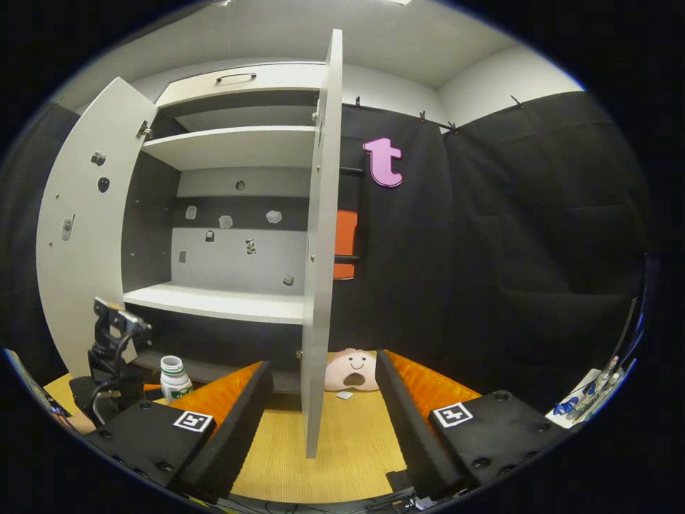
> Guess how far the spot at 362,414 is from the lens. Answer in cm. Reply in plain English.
Seen from the camera, the spot at 362,414 lies at a depth of 52.6 cm.
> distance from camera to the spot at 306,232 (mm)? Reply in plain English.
The spot at 306,232 has a depth from the camera of 771 mm.
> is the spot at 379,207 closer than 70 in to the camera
yes
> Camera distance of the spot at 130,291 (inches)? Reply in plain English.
The spot at 130,291 is at a depth of 16.1 in.
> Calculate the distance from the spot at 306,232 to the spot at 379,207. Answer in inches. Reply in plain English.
The segment joining the spot at 306,232 and the spot at 379,207 has a length of 16.2 in.
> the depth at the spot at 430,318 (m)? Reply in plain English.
Relative to the camera, the spot at 430,318 sits at a depth of 1.076 m.
